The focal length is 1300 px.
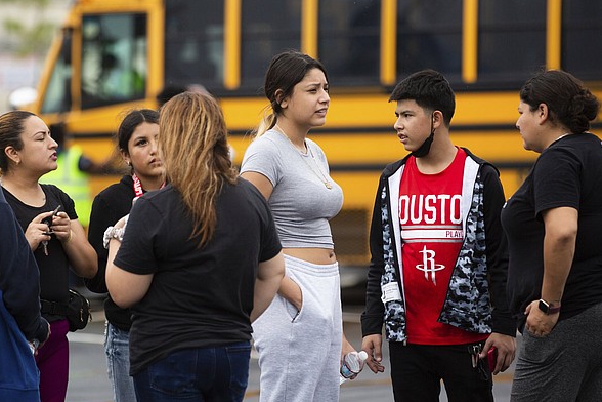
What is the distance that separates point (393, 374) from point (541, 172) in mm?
1075

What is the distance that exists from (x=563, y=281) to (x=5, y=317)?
194cm

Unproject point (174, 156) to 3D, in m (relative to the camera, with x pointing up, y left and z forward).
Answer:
(0.14, 0.40, 4.07)

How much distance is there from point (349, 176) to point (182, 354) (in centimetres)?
982

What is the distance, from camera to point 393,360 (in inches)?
204

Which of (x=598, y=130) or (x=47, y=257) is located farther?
(x=598, y=130)

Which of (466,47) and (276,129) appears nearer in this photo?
(276,129)

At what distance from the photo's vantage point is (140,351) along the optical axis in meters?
4.05

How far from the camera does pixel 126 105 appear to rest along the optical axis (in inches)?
574

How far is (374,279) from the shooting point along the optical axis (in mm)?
5289

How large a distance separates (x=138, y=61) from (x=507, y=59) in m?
4.09

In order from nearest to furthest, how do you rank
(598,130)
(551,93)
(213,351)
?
1. (213,351)
2. (551,93)
3. (598,130)

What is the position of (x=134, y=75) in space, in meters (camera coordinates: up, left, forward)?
(1.41, 1.86, 14.52)

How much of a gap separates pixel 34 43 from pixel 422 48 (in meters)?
35.2

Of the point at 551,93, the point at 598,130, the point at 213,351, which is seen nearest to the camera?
the point at 213,351

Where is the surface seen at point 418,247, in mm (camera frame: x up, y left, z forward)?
(-183, -461, 5123)

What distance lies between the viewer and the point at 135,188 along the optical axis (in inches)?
213

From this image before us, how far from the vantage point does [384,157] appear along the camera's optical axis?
13.7 m

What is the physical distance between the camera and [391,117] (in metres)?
13.8

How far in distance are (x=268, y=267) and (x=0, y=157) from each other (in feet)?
4.45

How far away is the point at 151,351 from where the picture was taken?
4023mm

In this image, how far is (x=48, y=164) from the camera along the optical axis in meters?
5.06

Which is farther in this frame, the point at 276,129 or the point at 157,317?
the point at 276,129
